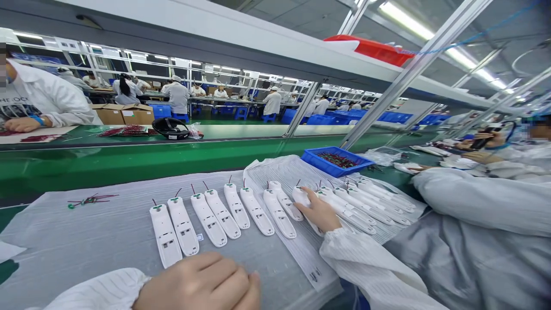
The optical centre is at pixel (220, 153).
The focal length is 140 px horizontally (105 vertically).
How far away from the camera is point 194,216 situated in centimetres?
32.2

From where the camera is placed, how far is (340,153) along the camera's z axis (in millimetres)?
668

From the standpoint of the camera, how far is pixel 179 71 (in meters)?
3.180

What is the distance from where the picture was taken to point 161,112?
254.1 centimetres

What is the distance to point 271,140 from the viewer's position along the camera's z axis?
0.953 m

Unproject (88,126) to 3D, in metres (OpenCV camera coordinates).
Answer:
(-0.788, -0.211, 0.812)

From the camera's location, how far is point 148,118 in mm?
1664

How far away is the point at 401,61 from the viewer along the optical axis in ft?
1.616

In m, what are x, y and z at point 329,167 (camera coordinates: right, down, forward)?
(0.424, 0.073, 0.526)

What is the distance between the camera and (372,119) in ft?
1.924

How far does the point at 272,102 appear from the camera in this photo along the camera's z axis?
12.979 feet

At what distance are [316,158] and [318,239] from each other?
0.393 m

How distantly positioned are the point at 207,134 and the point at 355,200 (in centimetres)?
433.9

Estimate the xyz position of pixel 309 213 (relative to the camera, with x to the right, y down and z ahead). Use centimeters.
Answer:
(20.2, 18.1, 30.5)

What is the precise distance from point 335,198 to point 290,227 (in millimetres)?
211
